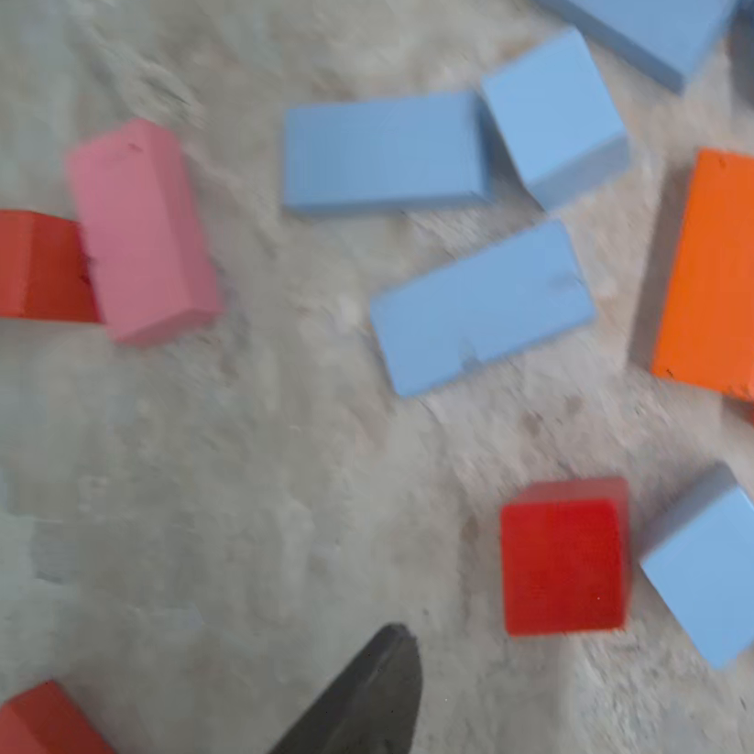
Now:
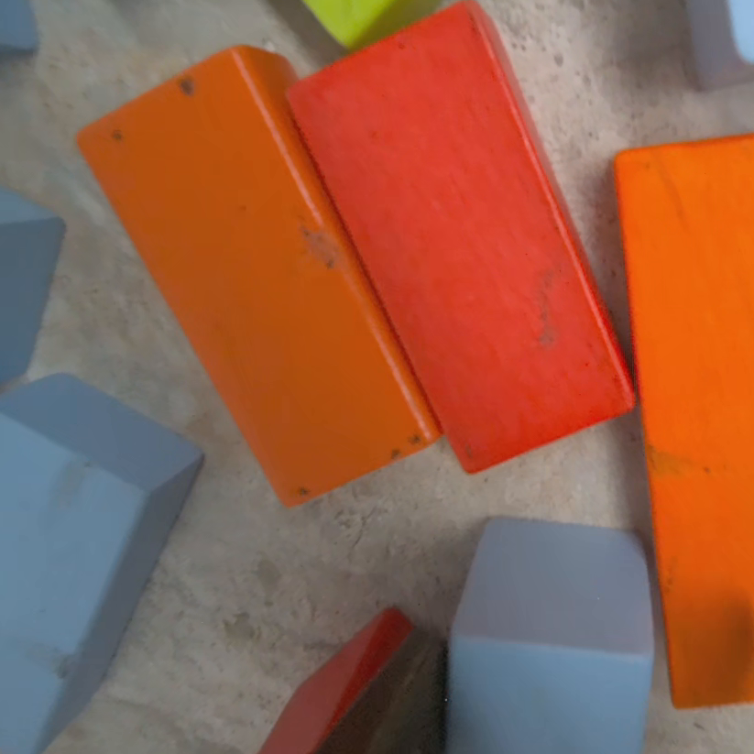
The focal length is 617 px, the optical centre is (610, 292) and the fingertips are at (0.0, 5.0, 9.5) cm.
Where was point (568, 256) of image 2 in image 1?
out of view
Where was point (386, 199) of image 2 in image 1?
out of view
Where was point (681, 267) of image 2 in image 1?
out of view
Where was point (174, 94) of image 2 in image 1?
out of view
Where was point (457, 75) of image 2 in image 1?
out of view
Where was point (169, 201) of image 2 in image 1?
[720, 202]
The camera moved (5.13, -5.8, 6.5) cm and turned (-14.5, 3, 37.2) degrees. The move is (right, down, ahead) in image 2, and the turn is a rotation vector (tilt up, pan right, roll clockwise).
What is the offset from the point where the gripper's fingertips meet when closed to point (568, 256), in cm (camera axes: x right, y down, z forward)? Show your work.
In image 1: out of view, so can't triangulate
Depth by eye ≈ 8.7 cm
Right of the camera = (x - centre x) · depth / focal length = (568 - 610) · 8.7 / 617 = -0.6 cm
Down from the camera = (y - centre y) · depth / focal length = (256 - 292) · 8.7 / 617 = -0.5 cm
Offset = (right, down, depth) - fingertips = (-0.6, -0.5, 8.7) - (0.0, 5.0, 9.5) = (-0.6, -5.5, -0.8) cm
Between the fingers? no
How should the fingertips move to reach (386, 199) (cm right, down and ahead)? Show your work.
In image 1: out of view, so can't triangulate
Depth by eye ≈ 8.6 cm
Right of the camera = (x - centre x) · depth / focal length = (386 - 610) · 8.6 / 617 = -3.1 cm
Down from the camera = (y - centre y) · depth / focal length = (199 - 292) · 8.6 / 617 = -1.3 cm
Offset = (right, down, depth) - fingertips = (-3.1, -1.3, 8.6) - (0.0, 5.0, 9.5) = (-3.1, -6.3, -0.9) cm
Between the fingers? no
